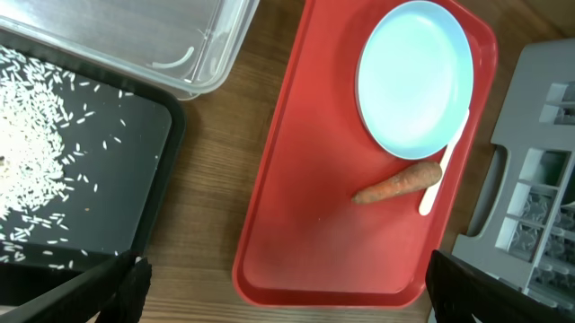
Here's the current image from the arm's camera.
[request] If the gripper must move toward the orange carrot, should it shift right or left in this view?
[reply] Right.
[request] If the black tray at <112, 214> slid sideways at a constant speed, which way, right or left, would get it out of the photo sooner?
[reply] Left.
